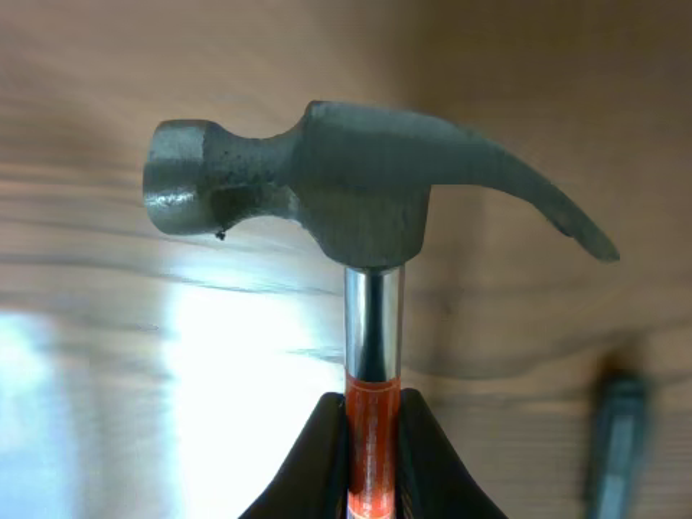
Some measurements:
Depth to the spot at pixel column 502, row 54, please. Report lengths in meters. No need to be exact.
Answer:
0.17 meters
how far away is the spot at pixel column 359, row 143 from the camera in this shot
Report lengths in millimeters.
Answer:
64 millimeters
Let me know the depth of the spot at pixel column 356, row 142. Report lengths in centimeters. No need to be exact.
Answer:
6 centimeters
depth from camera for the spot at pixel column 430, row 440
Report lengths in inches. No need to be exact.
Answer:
3 inches
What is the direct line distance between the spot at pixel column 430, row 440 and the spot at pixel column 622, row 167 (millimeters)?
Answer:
156 millimeters
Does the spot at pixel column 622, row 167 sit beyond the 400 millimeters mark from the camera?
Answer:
no
